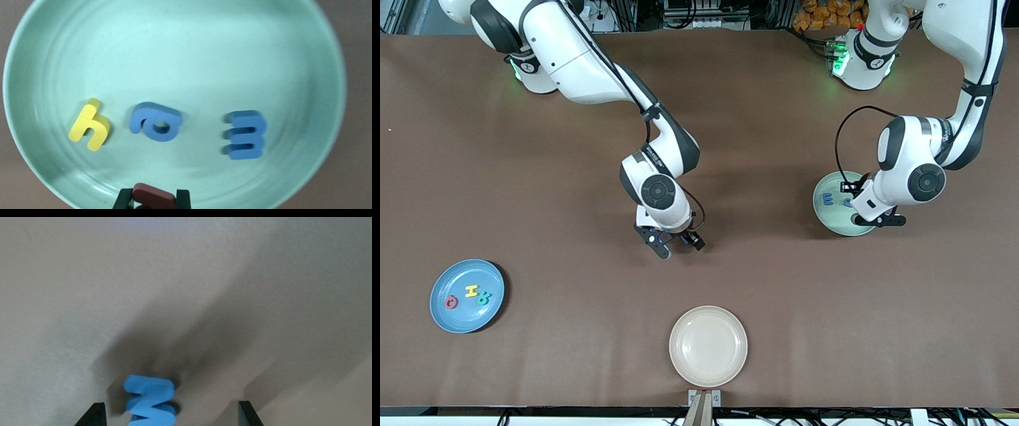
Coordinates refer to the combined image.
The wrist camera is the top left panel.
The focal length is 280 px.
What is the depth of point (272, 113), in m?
0.189
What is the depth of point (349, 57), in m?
0.174
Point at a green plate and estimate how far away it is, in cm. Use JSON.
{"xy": [69, 18], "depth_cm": 15.6}
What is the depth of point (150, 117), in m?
0.183
